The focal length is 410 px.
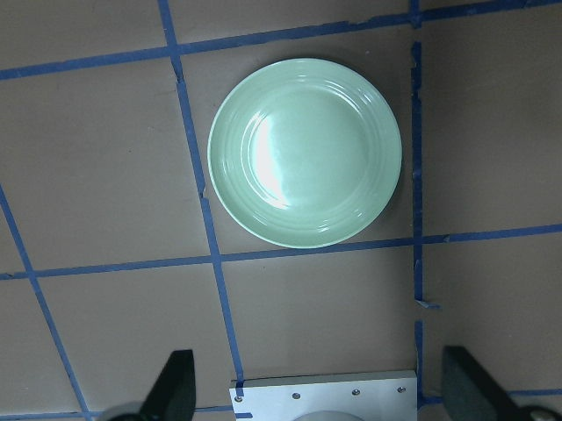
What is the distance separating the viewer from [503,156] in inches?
16.87

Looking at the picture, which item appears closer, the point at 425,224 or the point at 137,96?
the point at 137,96

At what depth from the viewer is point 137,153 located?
0.45 m

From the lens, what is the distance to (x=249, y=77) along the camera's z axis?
1.315 feet

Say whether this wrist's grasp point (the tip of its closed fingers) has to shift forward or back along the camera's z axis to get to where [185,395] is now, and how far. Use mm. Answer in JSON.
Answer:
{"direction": "back", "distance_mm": 25}

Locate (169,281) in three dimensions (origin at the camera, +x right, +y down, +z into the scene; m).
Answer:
(-0.144, 0.090, 0.507)

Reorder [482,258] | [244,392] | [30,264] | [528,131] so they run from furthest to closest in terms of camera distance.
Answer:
[244,392]
[30,264]
[482,258]
[528,131]

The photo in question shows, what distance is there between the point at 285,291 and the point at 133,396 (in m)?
0.29

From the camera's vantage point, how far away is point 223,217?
0.47 metres

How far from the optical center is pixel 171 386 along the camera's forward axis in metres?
0.12

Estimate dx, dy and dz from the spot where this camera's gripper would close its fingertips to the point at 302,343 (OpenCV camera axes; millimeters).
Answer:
(11, 116, 370)

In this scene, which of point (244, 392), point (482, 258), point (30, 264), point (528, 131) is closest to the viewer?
point (528, 131)

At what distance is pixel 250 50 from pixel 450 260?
0.32 meters

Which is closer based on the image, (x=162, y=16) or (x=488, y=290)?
(x=162, y=16)

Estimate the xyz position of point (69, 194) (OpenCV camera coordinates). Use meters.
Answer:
(-0.249, -0.018, 0.469)

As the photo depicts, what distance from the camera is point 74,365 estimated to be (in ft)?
1.85

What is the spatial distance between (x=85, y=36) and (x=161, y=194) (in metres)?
0.18

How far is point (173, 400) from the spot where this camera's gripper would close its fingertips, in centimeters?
6.0

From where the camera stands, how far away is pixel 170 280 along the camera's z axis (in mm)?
506

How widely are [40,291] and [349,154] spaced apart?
426 millimetres

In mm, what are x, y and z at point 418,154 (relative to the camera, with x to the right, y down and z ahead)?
(142, -59, 433)

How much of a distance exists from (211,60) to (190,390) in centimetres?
34.3

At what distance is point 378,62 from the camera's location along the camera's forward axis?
400 mm

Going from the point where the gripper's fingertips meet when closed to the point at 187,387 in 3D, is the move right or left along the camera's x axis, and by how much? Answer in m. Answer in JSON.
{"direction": "left", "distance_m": 0.045}

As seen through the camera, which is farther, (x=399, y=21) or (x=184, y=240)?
(x=184, y=240)

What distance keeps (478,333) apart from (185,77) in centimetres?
46.1

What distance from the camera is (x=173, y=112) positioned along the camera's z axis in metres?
0.43
